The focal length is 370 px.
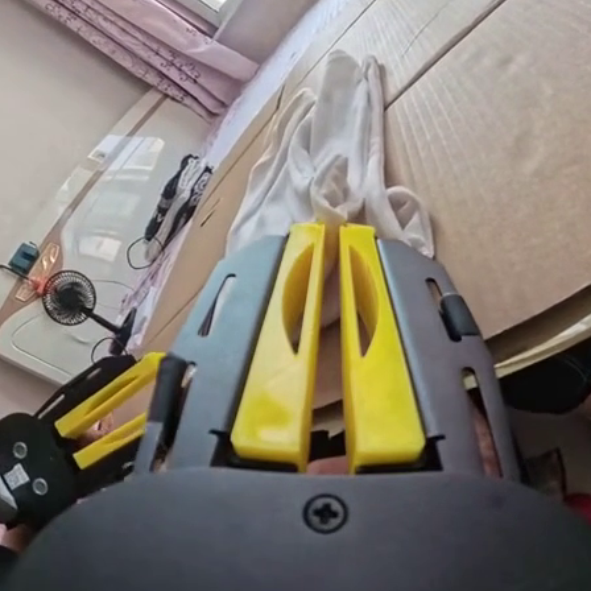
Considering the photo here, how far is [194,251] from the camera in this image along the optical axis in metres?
1.032

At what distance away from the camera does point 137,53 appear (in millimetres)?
2540

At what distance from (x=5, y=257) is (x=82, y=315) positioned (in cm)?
80.7

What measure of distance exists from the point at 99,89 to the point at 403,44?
9.998 ft

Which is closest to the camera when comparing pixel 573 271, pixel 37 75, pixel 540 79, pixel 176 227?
pixel 573 271

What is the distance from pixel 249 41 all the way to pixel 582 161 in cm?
311.6

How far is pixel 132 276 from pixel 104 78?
194.7cm

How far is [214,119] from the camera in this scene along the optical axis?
9.769ft

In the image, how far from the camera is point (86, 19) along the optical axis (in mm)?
2324

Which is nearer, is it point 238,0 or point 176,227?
point 176,227

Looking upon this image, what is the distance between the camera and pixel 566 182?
168mm

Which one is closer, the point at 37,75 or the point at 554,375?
the point at 554,375

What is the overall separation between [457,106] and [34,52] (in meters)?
3.532

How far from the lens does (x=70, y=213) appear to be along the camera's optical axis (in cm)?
197.7

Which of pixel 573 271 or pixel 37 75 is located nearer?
pixel 573 271

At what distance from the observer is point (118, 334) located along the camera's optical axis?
150.7 centimetres

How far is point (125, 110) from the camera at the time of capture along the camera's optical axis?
258.4cm

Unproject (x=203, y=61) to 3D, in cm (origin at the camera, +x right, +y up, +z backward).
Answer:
(-78.2, 184.5, -257.8)

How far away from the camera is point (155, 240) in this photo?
1.786 m

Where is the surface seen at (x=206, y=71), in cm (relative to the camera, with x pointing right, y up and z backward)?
(-78.0, 181.6, -269.3)

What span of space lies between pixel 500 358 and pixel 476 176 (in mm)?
133

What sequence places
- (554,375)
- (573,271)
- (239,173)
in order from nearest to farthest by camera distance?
(573,271), (554,375), (239,173)

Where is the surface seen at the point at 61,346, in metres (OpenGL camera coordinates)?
(-1.159, -0.285, -1.671)
